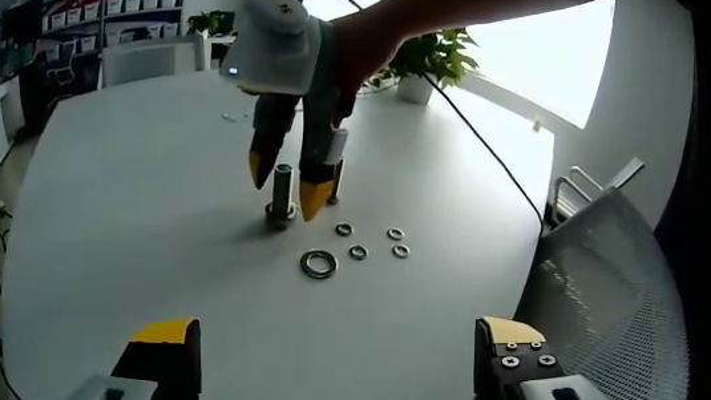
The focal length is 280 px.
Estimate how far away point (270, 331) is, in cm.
20.1
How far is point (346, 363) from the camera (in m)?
0.19
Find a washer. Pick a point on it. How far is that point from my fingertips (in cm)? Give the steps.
Where the fingertips would meet: at (336, 333), depth ≈ 11.6 cm
Washer: at (308, 255), depth ≈ 27.5 cm
Forward = object depth - fingertip depth = 27.5 - 11.6 = 15.9 cm
Right of the fingertips ≈ -2.3 cm
Down from the fingertips ≈ -0.5 cm
Straight-line distance = √(forward² + right² + down²) = √(15.9² + (-2.3)² + (-0.5)²) = 16.1 cm
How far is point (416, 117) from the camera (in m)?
0.81
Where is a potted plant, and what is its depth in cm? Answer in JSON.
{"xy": [436, 55], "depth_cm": 85.5}
